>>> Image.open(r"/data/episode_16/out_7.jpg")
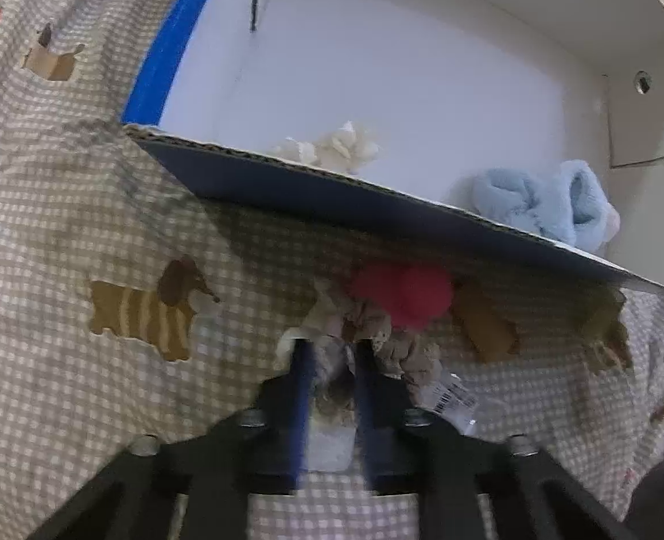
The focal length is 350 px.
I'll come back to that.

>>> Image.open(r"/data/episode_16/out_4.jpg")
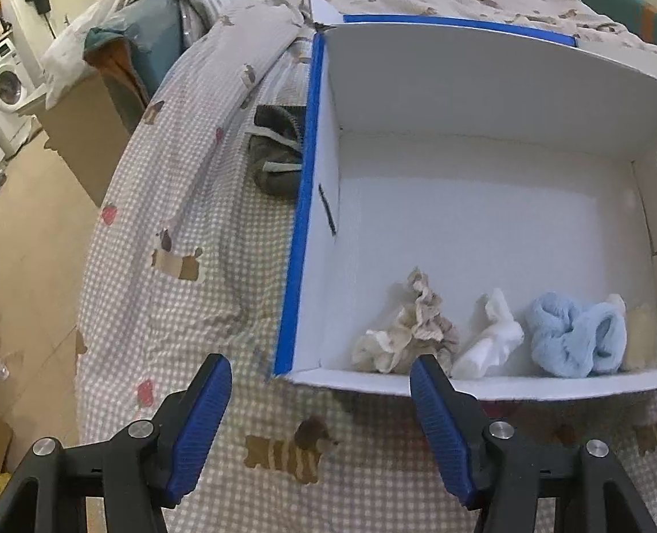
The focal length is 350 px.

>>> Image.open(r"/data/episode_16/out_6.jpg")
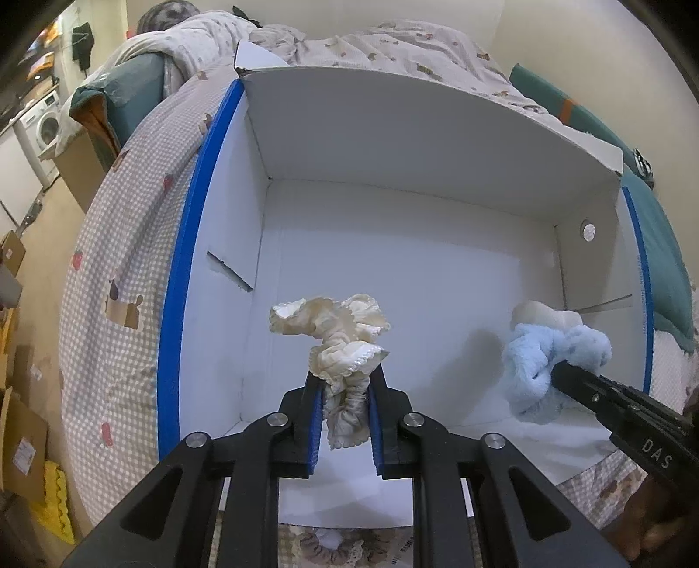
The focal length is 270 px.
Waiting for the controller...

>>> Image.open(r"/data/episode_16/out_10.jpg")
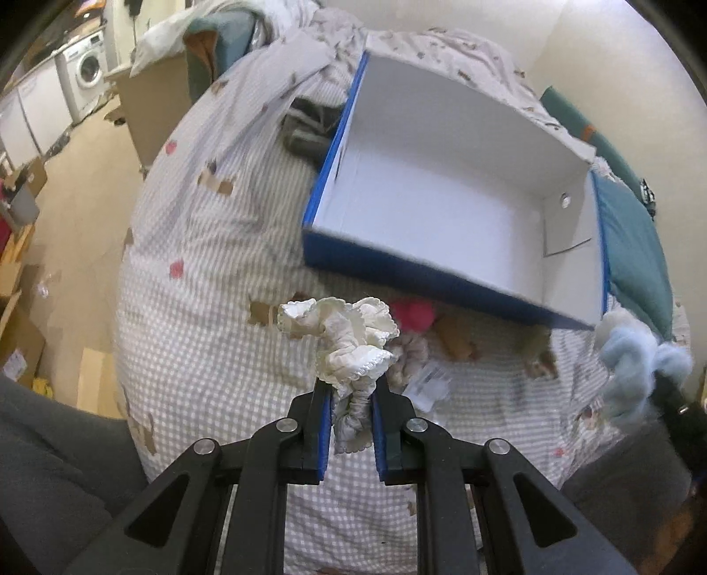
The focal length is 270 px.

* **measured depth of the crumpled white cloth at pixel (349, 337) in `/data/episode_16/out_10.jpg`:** 0.10 m
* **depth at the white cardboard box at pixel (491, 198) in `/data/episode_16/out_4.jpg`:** 0.28 m
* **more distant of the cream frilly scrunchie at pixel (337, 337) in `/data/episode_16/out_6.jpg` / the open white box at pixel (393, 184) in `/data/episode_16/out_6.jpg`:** the open white box
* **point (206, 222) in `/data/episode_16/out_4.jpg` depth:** 0.34 m
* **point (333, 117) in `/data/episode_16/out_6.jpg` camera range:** 0.15 m
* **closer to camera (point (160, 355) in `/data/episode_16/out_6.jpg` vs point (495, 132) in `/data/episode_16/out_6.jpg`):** point (160, 355) in `/data/episode_16/out_6.jpg`
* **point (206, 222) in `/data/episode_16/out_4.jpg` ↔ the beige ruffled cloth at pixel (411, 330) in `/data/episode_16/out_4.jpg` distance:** 0.23 m
